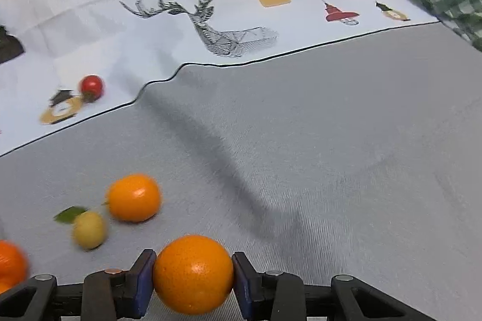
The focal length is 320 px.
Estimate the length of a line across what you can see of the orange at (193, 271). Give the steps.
Physical size ≈ 3.3 cm
Opposite edges: (193, 234), (193, 315)
Size in the image = 315 - 234 = 81 px
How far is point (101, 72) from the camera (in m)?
0.394
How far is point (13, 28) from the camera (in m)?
0.394
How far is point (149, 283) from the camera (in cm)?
11.5
